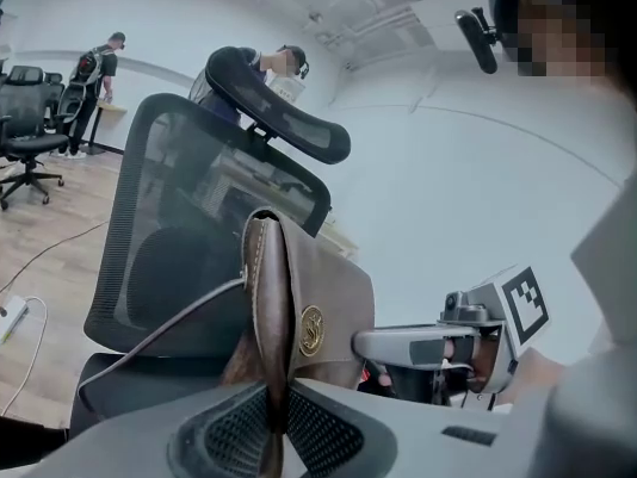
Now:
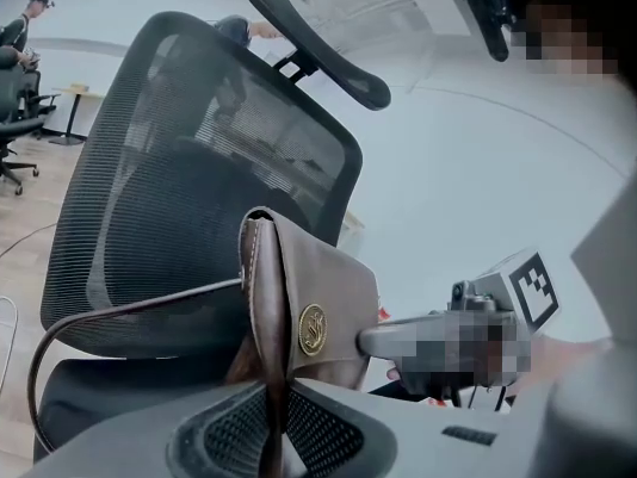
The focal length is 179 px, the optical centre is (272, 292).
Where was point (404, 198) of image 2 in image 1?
[399, 219]
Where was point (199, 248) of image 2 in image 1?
[186, 287]
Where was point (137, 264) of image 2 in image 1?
[148, 296]
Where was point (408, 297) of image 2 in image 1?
[394, 316]
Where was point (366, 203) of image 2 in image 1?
[364, 222]
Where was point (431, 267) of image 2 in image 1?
[418, 289]
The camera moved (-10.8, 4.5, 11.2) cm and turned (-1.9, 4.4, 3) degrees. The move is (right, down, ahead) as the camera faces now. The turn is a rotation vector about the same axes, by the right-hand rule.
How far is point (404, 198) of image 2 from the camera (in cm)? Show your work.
Same point in image 1: (399, 219)
Lens distortion: too large to triangulate
Depth by eye: about 88.2 cm
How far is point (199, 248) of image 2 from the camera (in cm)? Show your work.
Same point in image 1: (186, 287)
Lens distortion: small
With the camera's turn undone = (186, 287) rotated by (1.9, -4.4, -3) degrees = (168, 286)
Disparity in y = 286 - 248 = 38 px
Pixels from centre = 286 - 292 = -6 px
Depth = (focal length * move down - pixels from centre * move ahead) / disparity = (179 * 4.5 - (-6) * 11.2) / 38 = (805.5 - (-67.2)) / 38 = 872.7 / 38 = 23.0 cm
